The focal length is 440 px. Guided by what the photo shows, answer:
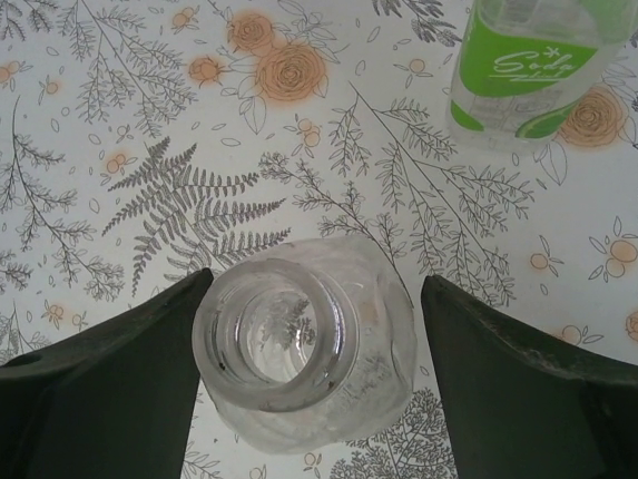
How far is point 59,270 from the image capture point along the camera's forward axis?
26.2 centimetres

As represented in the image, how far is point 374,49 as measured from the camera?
0.266m

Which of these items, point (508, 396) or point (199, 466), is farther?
point (199, 466)

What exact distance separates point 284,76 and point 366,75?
5.1cm

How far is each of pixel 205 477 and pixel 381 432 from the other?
0.093 m

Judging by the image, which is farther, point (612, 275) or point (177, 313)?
point (612, 275)

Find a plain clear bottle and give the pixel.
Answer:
[298,352]

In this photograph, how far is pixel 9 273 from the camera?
26.6 cm

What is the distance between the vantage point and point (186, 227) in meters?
0.257

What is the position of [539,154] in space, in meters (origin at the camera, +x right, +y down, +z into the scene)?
(0.122, -0.047, 0.238)

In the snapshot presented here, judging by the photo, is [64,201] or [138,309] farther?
[64,201]

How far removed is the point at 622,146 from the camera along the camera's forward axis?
0.233m

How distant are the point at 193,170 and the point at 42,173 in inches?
4.02

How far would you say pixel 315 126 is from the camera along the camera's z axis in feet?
0.853

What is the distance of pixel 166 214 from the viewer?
0.855 feet

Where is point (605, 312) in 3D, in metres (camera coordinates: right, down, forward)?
(0.143, 0.036, 0.216)

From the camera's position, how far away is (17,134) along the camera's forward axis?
289 millimetres

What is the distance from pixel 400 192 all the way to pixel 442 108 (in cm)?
5.7
